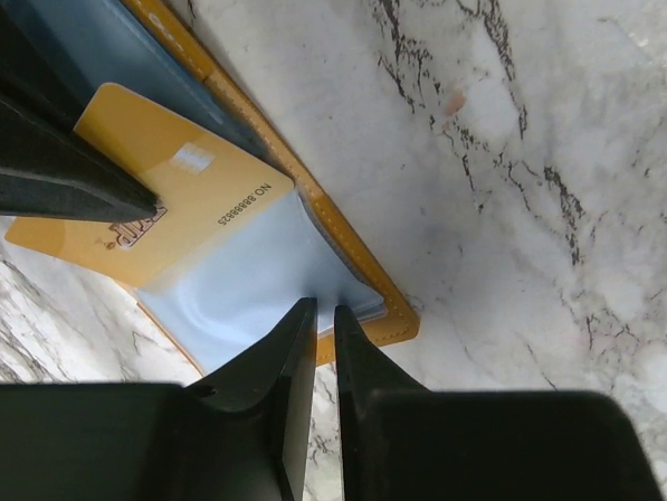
The distance from the camera to the spot at column 425, row 109 is 10.7 cm.
The distance from the camera to the spot at column 88, row 168 is 10.7 cm.
The distance from the camera to the spot at column 261, row 279 is 15.4 cm.
The distance from the camera to the spot at column 612, row 206 is 10.7 cm.
The distance from the camera to the spot at column 171, row 399 is 3.7 cm.
